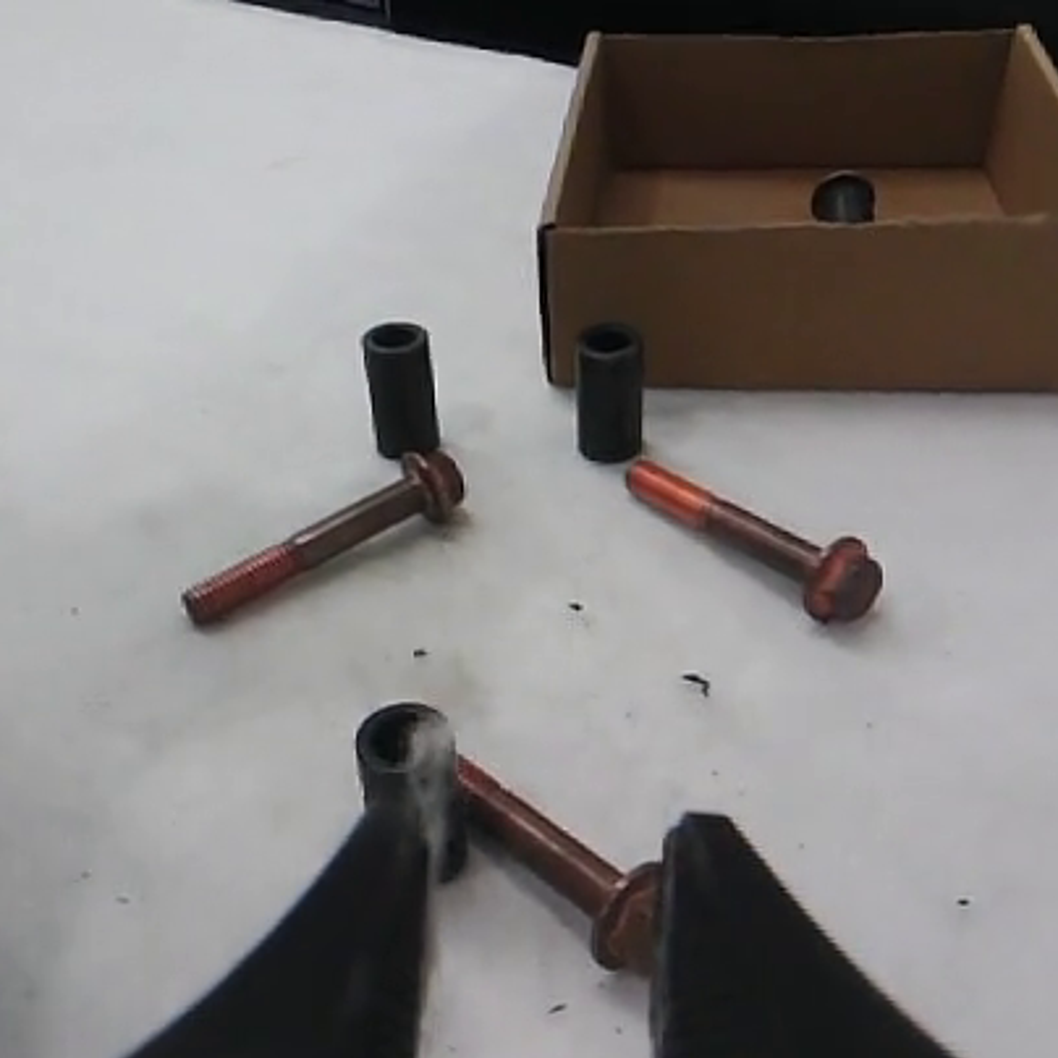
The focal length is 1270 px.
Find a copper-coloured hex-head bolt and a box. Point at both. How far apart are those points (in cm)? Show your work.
Copper-coloured hex-head bolt: pixel (430, 485), depth ≈ 30.7 cm
Box: pixel (682, 234), depth ≈ 33.3 cm
Offset in the image plane ≈ 9.3 cm
Depth offset = 33.3 − 30.7 = 2.6 cm
Total distance = √(offset in the image plane² + depth offset²) = √(9.3² + 2.6²) = 9.7 cm
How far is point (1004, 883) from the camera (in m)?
0.229
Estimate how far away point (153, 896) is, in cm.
23.3
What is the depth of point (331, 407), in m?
0.356
